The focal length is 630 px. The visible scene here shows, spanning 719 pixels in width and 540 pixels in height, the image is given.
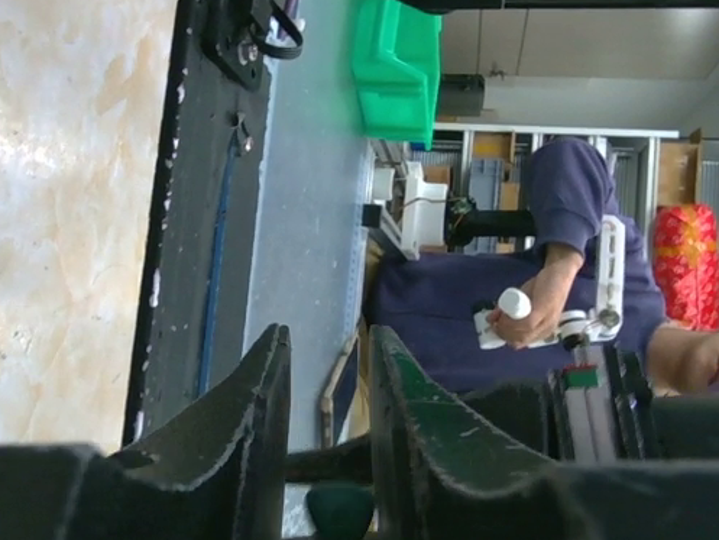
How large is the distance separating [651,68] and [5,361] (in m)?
4.818

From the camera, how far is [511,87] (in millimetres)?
4607

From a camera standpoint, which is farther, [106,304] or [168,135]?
[168,135]

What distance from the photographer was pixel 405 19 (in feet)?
2.407

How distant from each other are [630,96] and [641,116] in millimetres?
177

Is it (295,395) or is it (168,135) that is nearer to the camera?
(168,135)

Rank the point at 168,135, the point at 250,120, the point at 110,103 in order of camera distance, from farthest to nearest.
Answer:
the point at 250,120 > the point at 168,135 > the point at 110,103

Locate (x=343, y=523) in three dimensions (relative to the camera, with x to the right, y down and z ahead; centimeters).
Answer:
(-0.4, 5.8, 14.3)

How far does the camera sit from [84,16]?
219 mm

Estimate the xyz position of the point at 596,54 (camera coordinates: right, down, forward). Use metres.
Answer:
(1.639, -1.495, 4.370)

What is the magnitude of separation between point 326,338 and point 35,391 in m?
0.461

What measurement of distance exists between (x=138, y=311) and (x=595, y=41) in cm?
464.6

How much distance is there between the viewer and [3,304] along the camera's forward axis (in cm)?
19.3

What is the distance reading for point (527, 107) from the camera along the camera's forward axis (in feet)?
14.812

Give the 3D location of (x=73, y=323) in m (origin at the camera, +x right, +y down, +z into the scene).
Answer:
(-0.108, 0.020, 0.229)

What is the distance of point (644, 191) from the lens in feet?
12.271

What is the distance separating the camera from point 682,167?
146.32 inches

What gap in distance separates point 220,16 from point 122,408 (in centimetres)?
19.8

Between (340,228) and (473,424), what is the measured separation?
0.600 metres

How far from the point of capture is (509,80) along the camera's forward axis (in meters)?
4.621

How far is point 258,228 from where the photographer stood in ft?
1.370

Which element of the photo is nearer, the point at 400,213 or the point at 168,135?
the point at 168,135

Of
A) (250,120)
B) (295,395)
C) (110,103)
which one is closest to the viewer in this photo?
(110,103)
